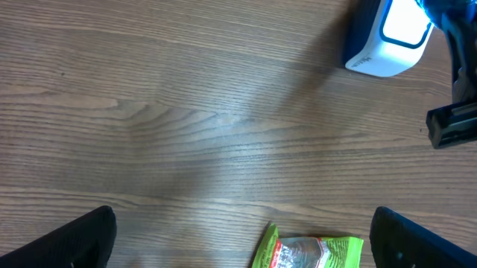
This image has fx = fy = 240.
With the gripper as reference, the packet at (299, 252) sits to the right.
Only counting the approach direction, the packet at (299, 252) is forward of the fingertip plane by 0.176 m.
To face the packet at (299, 252) head-on, the arm should shift in its camera frame down.
